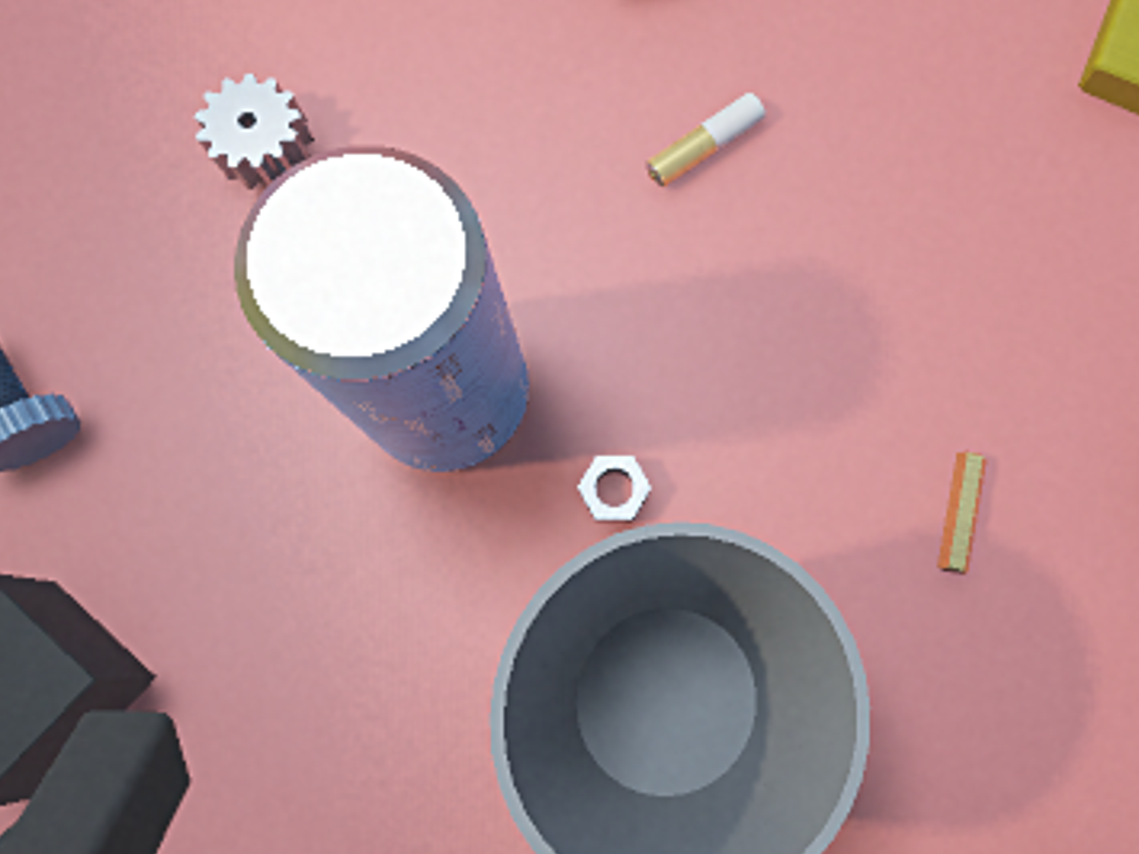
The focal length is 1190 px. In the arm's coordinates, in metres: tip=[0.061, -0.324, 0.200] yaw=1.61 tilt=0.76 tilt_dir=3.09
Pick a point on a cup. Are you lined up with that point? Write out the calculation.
Cup: at (678, 720)
Where the gripper would land if lowered vertically: (650, 688)
Gap right in the picture ≈ 0.009 m
Gap up in the picture ≈ -0.009 m
Picture right, in the arm's axes = (cos(yaw), sin(yaw)) = (cos(1.61), sin(1.61)) = (-0.039, 0.999)
Picture up, in the arm's axes = (-sin(yaw), cos(yaw)) = (-0.999, -0.039)
Move = gap right × picture right + gap up × picture up = 0.009 × (-0.039, 0.999) + (-0.009) × (-0.999, -0.039) = (0.009, 0.009) m
Goal = tip + move = (0.061, -0.324) + (0.009, 0.009) = (0.070, -0.315) m
Distance to move = √(0.009² + 0.009²) = 0.013 m
Lined up (within 0.02 m)? 0.013 < 0.02, so yes
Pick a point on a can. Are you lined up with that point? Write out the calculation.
Can: at (386, 303)
Where the gripper would land if lowered vertically: (650, 688)
Gap right in the picture ≈ -0.059 m
Gap up in the picture ≈ 0.080 m
Picture right, in the arm's axes = (cos(yaw), sin(yaw)) = (cos(1.61), sin(1.61)) = (-0.039, 0.999)
Picture up, in the arm's axes = (-sin(yaw), cos(yaw)) = (-0.999, -0.039)
Move = gap right × picture right + gap up × picture up = -0.059 × (-0.039, 0.999) + 0.080 × (-0.999, -0.039) = (-0.078, -0.062) m
Goal = tip + move = (0.061, -0.324) + (-0.078, -0.062) = (-0.017, -0.386) m
Distance to move = √((-0.078)² + (-0.062)²) = 0.100 m
Lined up (within 0.02 m)? 0.100 ≥ 0.02, so no
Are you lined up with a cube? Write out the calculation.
Cube: at (1, 688)
Where the gripper would land if lowered vertically: (650, 688)
Gap right in the picture ≈ -0.169 m
Gap up in the picture ≈ 0.001 m
Picture right, in the arm's axes = (cos(yaw), sin(yaw)) = (cos(1.61), sin(1.61)) = (-0.039, 0.999)
Picture up, in the arm's axes = (-sin(yaw), cos(yaw)) = (-0.999, -0.039)
Move = gap right × picture right + gap up × picture up = -0.169 × (-0.039, 0.999) + 0.001 × (-0.999, -0.039) = (0.006, -0.169) m
Goal = tip + move = (0.061, -0.324) + (0.006, -0.169) = (0.067, -0.493) m
Distance to move = √(0.006² + (-0.169)²) = 0.169 m
Lined up (within 0.02 m)? 0.169 ≥ 0.02, so no
